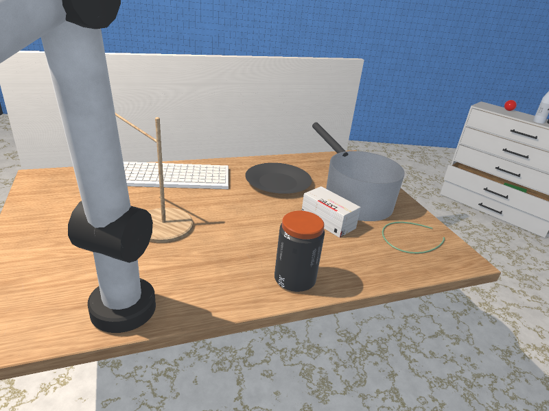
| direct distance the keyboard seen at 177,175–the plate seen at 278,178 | 1.0 feet |
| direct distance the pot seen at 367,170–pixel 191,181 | 1.7 feet |
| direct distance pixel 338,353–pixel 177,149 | 3.3 feet |
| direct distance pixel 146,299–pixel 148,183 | 1.6 feet |
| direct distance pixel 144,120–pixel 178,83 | 0.5 feet |
